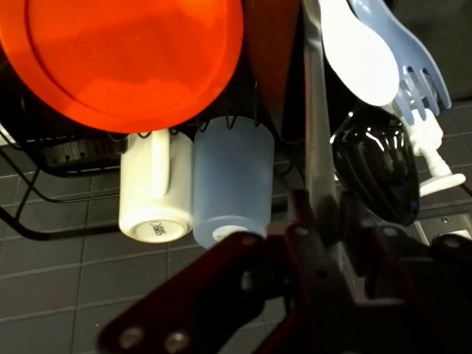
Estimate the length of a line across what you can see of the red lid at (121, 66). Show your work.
Physical span: about 14.9 cm
Opposite edges: (13, 66), (236, 66)
Span in the image = 236 - 13 = 223 px
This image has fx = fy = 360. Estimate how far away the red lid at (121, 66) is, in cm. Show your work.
Distance = focal length * physical span / span in the image = 360 * 14.9 / 223 = 24.1 cm
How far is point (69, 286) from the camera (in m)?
0.388
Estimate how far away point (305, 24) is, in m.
0.176
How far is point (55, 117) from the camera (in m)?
0.328
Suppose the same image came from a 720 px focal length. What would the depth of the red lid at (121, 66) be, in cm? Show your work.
Distance = focal length * physical span / span in the image = 720 * 14.9 / 223 = 48.1 cm
